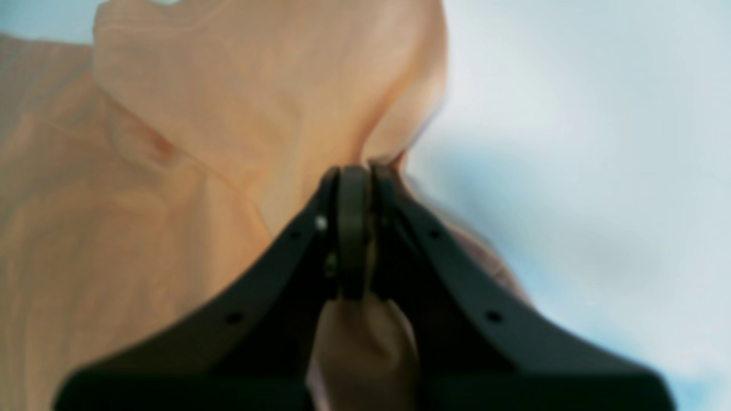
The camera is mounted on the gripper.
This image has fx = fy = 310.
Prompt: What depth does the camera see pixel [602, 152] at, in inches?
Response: 4.6 in or so.

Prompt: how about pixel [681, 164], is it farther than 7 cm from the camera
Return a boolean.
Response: True

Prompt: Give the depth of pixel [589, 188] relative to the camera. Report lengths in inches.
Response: Its depth is about 4.6 in.

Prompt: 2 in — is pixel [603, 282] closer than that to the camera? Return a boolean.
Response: False

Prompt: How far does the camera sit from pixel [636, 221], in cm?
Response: About 11.2 cm.

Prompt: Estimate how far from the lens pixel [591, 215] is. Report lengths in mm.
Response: The depth is 116 mm.

